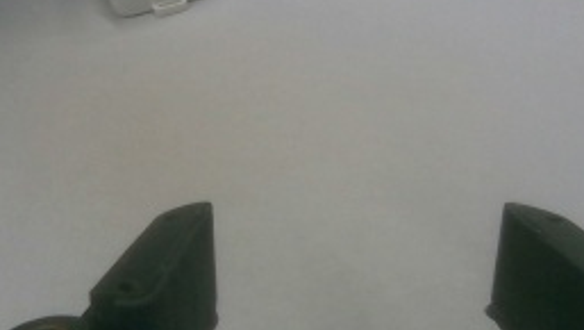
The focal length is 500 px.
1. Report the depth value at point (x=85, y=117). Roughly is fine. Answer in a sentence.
The camera is 28 centimeters from point (x=85, y=117).
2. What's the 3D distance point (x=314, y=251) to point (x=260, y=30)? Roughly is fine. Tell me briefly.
approx 16 centimeters
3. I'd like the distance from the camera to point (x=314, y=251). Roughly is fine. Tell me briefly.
Looks like 21 centimeters.
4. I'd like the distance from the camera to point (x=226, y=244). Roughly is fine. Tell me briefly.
21 centimeters.
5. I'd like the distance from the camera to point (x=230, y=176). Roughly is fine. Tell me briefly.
24 centimeters or so.
